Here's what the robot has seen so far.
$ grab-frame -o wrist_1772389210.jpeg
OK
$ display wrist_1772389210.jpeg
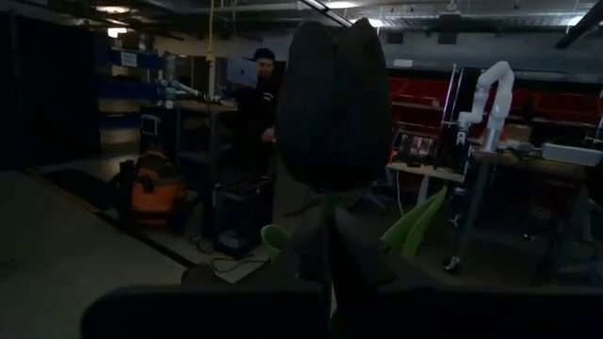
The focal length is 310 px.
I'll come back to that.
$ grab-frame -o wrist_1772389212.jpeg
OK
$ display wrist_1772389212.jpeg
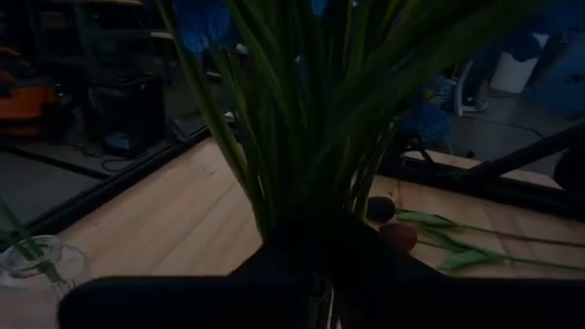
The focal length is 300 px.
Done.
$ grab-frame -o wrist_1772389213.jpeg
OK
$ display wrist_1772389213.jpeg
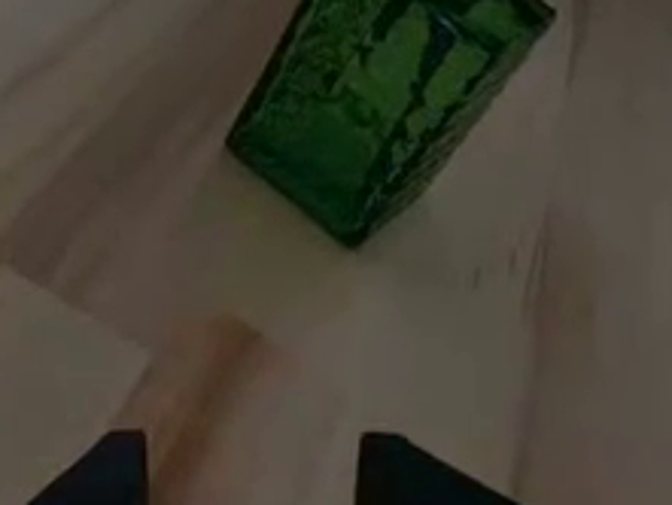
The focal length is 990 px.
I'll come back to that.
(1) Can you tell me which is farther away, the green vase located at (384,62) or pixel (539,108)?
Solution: pixel (539,108)
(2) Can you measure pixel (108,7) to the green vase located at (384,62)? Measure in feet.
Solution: 0.3 feet
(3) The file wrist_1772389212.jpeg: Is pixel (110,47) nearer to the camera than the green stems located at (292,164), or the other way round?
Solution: the green stems located at (292,164)
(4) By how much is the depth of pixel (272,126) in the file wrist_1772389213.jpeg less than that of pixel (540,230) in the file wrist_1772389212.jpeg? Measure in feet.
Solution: 0.5 feet
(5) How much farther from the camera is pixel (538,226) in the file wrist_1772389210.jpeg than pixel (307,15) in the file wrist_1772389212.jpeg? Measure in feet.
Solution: 9.1 feet
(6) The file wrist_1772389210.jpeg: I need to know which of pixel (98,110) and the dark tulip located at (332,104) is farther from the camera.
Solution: pixel (98,110)
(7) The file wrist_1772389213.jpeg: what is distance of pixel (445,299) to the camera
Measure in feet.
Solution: 1.0 feet
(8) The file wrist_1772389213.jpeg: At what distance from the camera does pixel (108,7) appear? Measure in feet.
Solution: 1.0 feet
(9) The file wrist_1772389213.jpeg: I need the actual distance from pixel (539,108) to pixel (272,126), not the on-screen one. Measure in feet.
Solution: 0.6 feet
